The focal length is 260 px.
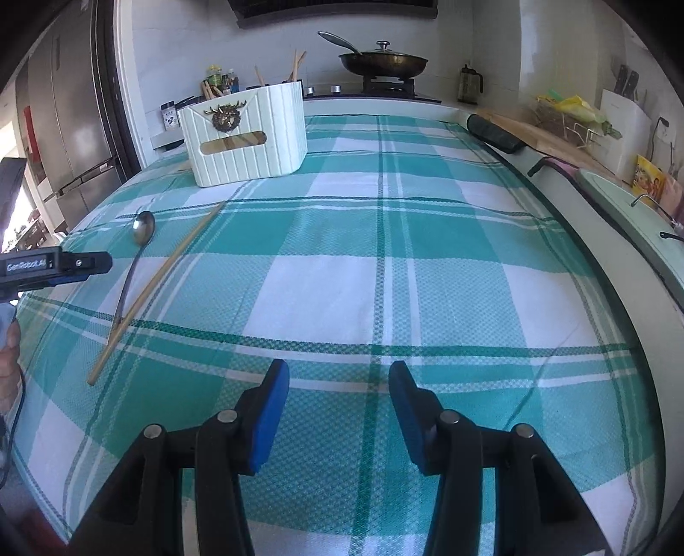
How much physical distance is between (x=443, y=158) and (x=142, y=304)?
0.427 m

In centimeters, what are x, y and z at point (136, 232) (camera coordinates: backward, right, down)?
(-22.6, -22.7, -7.1)

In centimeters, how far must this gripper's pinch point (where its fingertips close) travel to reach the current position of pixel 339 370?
0.3

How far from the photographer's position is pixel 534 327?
13.8cm

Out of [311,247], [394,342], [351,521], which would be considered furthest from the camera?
[311,247]

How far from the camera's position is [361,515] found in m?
0.081

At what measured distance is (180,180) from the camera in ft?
1.177

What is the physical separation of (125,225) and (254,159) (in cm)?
21.2

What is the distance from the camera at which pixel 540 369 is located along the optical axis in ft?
0.386

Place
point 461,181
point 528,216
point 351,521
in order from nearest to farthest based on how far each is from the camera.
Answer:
1. point 351,521
2. point 528,216
3. point 461,181

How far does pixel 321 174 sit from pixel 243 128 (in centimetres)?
11.7

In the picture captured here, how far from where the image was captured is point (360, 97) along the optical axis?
60.9cm

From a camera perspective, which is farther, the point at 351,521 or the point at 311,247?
the point at 311,247

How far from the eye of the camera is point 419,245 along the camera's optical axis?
0.648ft

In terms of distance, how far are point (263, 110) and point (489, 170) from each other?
12.92 inches

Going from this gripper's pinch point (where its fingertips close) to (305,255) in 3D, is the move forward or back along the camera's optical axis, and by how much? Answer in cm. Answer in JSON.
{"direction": "forward", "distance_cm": 6.7}

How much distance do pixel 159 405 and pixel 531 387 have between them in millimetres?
211

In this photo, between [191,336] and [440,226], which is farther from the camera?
[440,226]

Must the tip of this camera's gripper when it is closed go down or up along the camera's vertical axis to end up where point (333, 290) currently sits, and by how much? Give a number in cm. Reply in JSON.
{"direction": "up", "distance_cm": 4.0}

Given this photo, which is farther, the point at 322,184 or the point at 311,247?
the point at 322,184

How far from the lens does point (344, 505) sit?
85mm

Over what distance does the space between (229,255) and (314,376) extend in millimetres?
128

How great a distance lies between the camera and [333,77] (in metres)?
0.907

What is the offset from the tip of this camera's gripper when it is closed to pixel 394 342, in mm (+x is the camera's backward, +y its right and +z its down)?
(-12, 30, -11)

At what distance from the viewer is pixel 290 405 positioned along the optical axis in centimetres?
11.9

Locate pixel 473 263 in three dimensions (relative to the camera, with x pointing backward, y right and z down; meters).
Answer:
(-0.181, 0.103, -0.025)

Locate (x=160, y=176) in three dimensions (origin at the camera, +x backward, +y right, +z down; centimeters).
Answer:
(-40.7, -36.4, -24.4)
